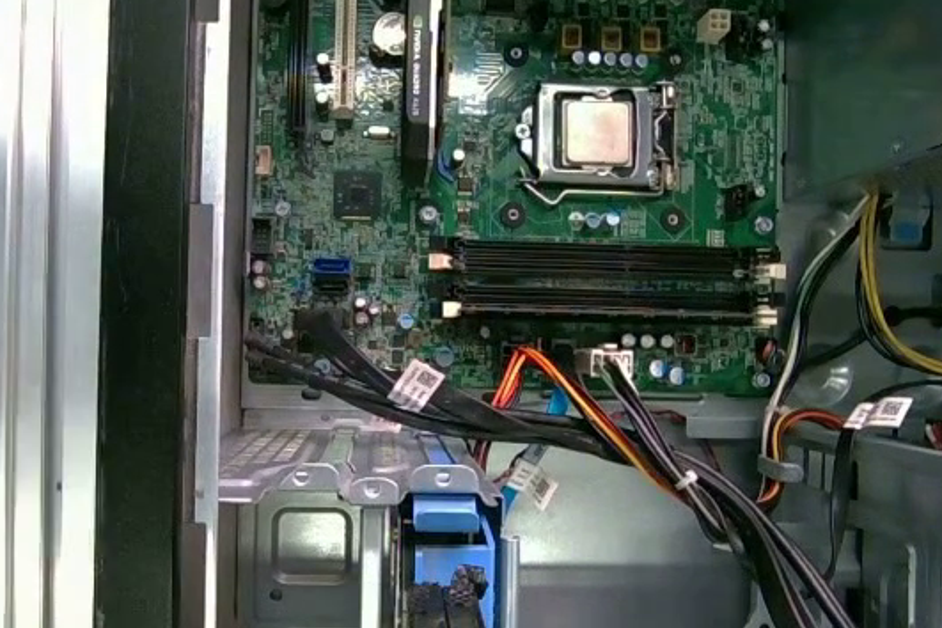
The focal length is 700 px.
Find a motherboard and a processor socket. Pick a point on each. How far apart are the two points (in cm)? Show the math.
Motherboard: pixel (520, 103), depth ≈ 32.3 cm
Processor socket: pixel (604, 139), depth ≈ 31.9 cm
Offset in the image plane ≈ 4.1 cm
Depth offset = 32.3 − 31.9 = 0.4 cm
Straight-line distance = √(offset in the image plane² + depth offset²) = √(4.1² + 0.4²) = 4.1 cm
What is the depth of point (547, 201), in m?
0.32
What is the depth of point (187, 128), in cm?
16.2
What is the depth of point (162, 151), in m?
0.16
